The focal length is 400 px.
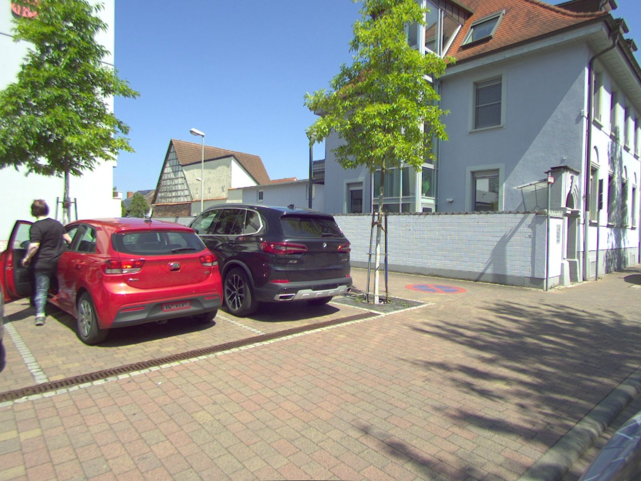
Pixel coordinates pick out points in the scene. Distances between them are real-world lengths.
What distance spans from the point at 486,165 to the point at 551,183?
4.42m

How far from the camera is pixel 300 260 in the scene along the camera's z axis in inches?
233

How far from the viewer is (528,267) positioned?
10691mm

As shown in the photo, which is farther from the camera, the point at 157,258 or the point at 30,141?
the point at 30,141

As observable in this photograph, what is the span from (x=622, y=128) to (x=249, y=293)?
16.7 meters

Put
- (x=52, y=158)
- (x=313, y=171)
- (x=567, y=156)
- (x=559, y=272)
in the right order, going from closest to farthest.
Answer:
(x=52, y=158)
(x=559, y=272)
(x=567, y=156)
(x=313, y=171)

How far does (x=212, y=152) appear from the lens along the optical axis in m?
52.5

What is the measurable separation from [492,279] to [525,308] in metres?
3.79

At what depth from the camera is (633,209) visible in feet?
58.4

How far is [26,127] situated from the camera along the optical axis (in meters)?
7.40

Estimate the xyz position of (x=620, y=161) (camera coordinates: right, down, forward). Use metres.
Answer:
(11.41, -2.91, 15.49)

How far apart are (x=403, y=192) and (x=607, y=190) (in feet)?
23.0

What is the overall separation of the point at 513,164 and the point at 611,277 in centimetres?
457

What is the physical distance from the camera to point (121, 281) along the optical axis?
4.50 metres

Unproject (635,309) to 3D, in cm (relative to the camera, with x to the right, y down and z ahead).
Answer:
(611, 129, 794)

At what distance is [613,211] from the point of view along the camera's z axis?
1547 cm

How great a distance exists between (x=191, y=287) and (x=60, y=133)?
4.87m

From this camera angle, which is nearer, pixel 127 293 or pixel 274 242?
pixel 127 293

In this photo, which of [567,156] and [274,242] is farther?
[567,156]

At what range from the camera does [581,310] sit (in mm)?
7600

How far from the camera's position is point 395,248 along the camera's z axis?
1351 cm

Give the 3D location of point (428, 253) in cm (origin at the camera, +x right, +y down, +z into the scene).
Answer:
(340, 38, 1267)

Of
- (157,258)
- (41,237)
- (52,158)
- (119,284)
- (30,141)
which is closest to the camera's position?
(119,284)
